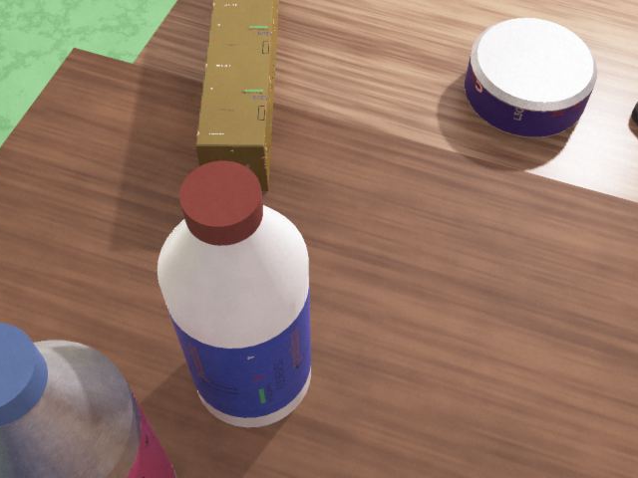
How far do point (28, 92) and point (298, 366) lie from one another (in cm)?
132.4

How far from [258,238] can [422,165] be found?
0.229 metres

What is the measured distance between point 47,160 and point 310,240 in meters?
0.179

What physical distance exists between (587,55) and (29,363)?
0.414 metres

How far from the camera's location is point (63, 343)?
306 millimetres

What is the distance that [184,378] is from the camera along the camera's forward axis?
0.435m

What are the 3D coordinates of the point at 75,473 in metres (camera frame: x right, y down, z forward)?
(-0.084, 0.081, 0.276)

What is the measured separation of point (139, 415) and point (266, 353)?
6.2cm

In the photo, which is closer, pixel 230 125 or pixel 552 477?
pixel 552 477

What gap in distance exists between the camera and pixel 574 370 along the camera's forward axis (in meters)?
0.436

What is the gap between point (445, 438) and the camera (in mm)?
416

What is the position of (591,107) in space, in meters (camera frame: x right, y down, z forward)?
(0.190, -0.092, 0.541)

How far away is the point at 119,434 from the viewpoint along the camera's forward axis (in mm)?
288

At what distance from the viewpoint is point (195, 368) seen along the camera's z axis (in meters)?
0.374

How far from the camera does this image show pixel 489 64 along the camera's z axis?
1.687 feet

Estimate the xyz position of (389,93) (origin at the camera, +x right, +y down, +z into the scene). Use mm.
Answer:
(49, -102, 547)

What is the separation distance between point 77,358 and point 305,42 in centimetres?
34.6

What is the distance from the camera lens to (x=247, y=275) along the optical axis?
0.310 m

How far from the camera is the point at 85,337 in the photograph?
17.65 inches
